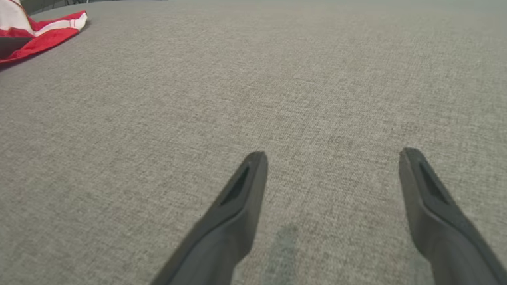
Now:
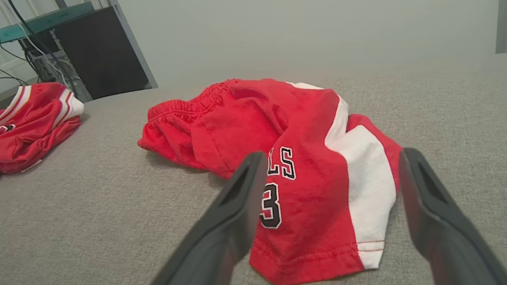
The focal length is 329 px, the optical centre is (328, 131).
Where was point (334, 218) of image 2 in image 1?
out of view
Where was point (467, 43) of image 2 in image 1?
out of view
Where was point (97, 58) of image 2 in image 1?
out of view
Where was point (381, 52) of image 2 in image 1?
out of view
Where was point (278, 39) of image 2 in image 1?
out of view
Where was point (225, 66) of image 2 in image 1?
out of view
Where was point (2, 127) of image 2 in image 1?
out of view
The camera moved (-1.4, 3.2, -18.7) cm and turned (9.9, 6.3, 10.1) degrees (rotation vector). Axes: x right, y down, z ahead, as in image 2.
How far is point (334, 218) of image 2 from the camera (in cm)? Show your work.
In image 1: out of view, so can't triangulate
Estimated depth: about 22.1 cm
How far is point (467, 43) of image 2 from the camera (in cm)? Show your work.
In image 1: out of view, so can't triangulate
Estimated depth: about 74.6 cm
